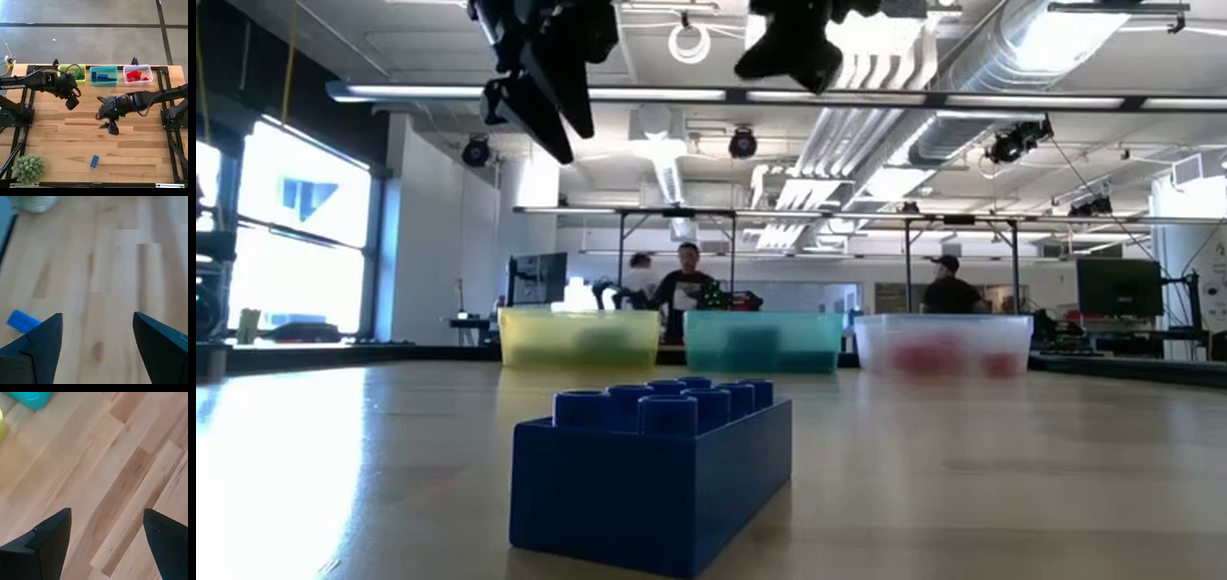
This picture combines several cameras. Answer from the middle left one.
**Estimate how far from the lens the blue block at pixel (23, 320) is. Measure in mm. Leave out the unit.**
310

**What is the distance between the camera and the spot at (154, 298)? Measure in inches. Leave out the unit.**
12.5

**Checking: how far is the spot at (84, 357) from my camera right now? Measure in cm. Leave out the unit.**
29.4

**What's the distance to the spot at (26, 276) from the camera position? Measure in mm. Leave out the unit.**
377

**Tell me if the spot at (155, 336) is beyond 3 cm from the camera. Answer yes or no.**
Yes

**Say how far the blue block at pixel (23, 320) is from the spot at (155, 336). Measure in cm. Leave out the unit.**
28.3

